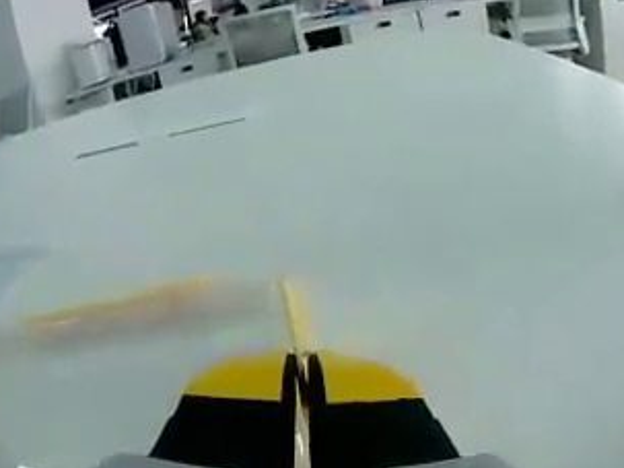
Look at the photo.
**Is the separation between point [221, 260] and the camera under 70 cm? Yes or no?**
Yes

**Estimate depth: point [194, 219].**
32.4 cm

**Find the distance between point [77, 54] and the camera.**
252.2 cm

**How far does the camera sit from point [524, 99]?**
39.9 cm

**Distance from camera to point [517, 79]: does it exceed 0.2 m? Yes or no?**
Yes

